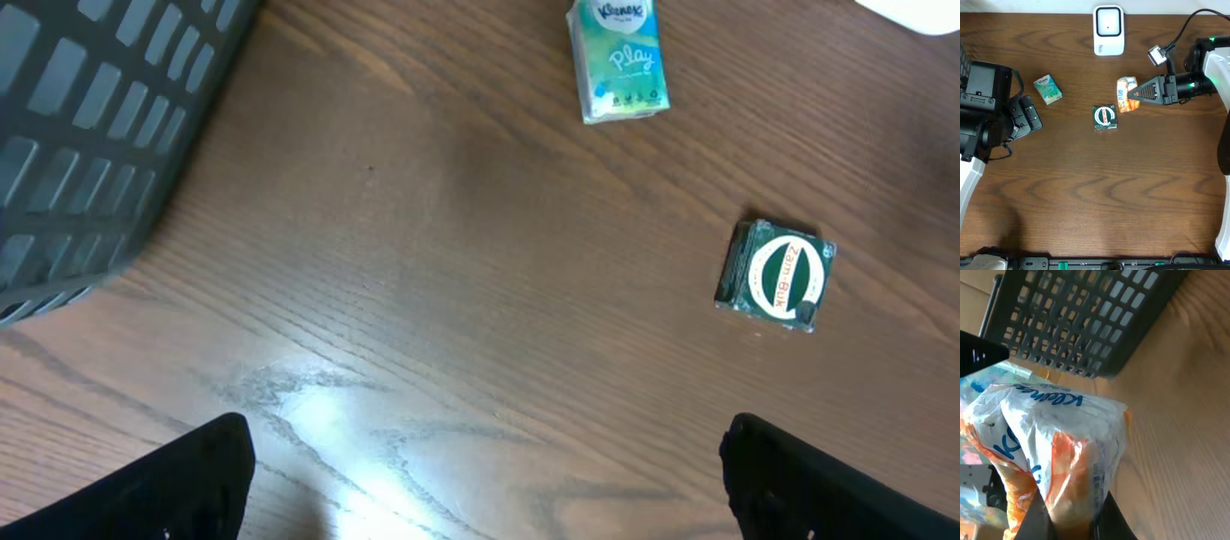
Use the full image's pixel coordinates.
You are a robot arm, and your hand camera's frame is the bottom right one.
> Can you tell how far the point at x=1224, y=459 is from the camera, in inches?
11.1
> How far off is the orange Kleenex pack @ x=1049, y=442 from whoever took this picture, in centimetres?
7.4
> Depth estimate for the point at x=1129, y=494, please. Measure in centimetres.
39.6
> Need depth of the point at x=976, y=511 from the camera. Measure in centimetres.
151.1
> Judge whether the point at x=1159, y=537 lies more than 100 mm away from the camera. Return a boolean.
True
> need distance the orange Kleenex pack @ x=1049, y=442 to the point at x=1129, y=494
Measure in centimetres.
34.8
